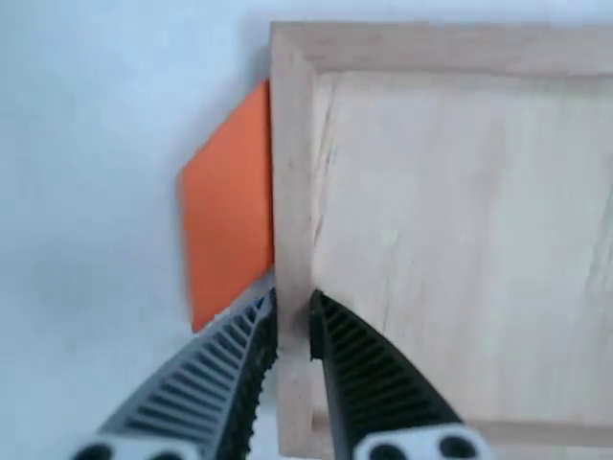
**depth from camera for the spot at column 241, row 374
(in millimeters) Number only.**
93

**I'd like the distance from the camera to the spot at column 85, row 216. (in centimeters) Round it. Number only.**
13

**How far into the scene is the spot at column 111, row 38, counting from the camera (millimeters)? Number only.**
108

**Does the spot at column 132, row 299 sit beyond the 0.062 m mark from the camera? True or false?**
True.

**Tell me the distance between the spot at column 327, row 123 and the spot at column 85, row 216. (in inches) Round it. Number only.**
3

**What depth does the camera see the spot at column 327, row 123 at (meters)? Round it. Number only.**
0.12

